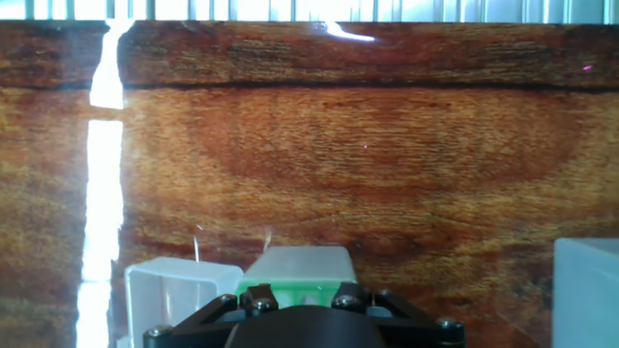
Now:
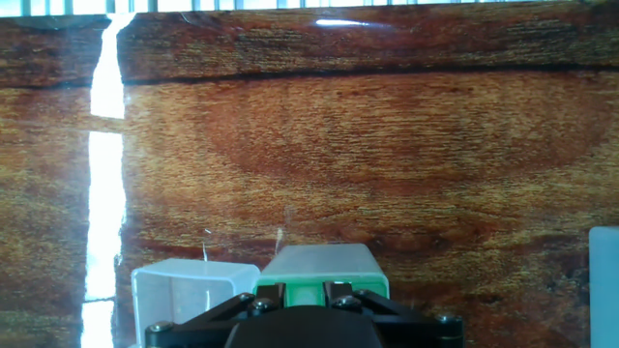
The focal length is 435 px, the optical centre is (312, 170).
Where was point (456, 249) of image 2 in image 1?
[429, 255]
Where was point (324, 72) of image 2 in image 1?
[311, 84]
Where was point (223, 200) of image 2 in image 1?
[213, 201]
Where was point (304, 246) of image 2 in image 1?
[288, 247]
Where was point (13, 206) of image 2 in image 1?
[15, 200]
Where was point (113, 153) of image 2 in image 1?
[112, 152]
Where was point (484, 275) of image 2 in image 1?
[455, 280]
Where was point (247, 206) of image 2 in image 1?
[235, 207]
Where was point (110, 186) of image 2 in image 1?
[107, 184]
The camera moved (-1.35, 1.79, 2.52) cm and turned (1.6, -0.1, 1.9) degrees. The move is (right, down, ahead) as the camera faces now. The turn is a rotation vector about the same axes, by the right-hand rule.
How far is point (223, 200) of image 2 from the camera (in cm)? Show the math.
Match in image 1: (213, 201)
Lens distortion: small
Corrected for the turn = (213, 201) rotated by (-1.6, 0.1, -1.9) degrees = (215, 216)
Disparity in y = 216 - 200 = 16 px
Pixels from centre = 216 - 170 = 46 px
Depth = (focal length * move down - pixels from centre * move ahead) / disparity = (435 * 1.79 - 46 * 2.52) / 16 = (778.65 - 115.92) / 16 = 662.73 / 16 = 41.4 cm
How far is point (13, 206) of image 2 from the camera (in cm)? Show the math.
Match in image 1: (15, 200)
Lens distortion: small
Corrected for the turn = (15, 200) rotated by (-1.6, 0.1, -1.9) degrees = (17, 222)
Disparity in y = 222 - 206 = 16 px
Pixels from centre = 222 - 170 = 52 px
Depth = (focal length * move down - pixels from centre * move ahead) / disparity = (435 * 1.79 - 52 * 2.52) / 16 = (778.65 - 131.04) / 16 = 647.61 / 16 = 40.5 cm
